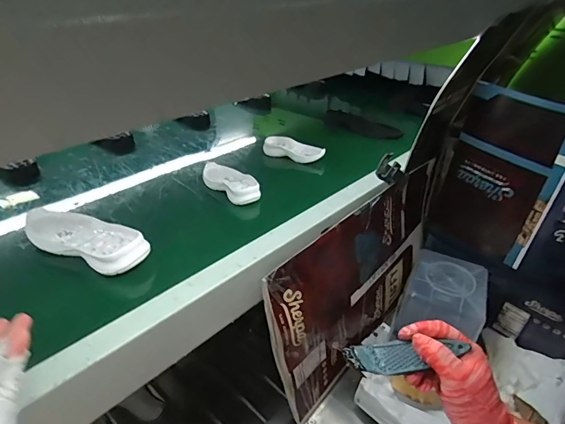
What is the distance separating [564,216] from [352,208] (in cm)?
34.7

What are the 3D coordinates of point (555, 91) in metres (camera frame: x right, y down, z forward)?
(0.819, -0.361, 1.168)

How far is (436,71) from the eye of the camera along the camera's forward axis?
1151mm

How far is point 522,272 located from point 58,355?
2.502ft

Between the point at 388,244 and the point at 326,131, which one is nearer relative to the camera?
the point at 388,244

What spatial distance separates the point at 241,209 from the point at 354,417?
1.413 feet

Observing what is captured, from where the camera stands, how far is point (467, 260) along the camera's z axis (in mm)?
779

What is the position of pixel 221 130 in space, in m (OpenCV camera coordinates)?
(-0.281, -0.374, 1.774)

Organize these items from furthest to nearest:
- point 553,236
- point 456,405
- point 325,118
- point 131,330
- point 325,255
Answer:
point 325,118
point 553,236
point 325,255
point 131,330
point 456,405

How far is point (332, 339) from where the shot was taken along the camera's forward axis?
75.2cm

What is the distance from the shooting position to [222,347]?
83.6 cm

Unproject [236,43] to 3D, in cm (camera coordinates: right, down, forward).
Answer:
(-16.1, -58.9, 134.4)

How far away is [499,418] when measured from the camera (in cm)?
37.8

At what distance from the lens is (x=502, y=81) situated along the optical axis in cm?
103.7

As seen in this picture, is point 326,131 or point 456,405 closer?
point 456,405

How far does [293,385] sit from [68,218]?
1.488 ft

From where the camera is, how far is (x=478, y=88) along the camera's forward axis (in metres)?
0.670

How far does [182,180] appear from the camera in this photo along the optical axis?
766 millimetres

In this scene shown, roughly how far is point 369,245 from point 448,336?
291 millimetres

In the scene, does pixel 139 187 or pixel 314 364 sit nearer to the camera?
pixel 314 364

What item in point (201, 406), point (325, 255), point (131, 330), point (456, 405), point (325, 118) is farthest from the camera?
point (325, 118)

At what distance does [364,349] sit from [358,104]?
1.057 meters

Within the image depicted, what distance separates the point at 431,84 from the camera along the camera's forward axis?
1.223 metres
